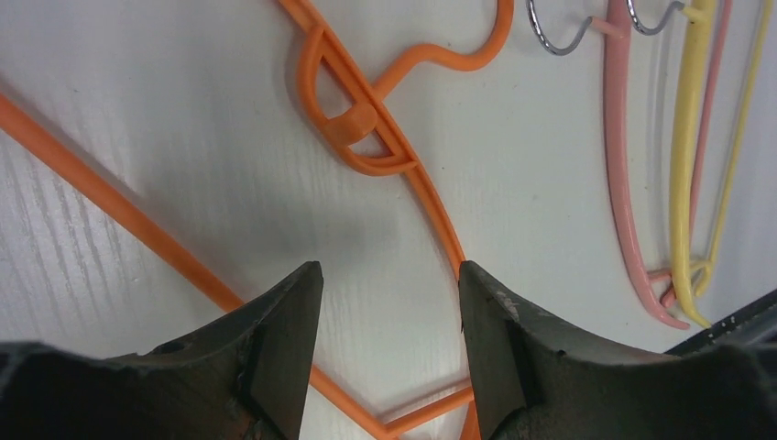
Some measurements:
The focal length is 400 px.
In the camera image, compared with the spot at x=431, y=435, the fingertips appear higher.
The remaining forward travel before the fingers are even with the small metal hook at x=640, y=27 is 121 mm.
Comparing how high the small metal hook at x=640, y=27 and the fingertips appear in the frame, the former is higher.
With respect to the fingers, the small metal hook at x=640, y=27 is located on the right.
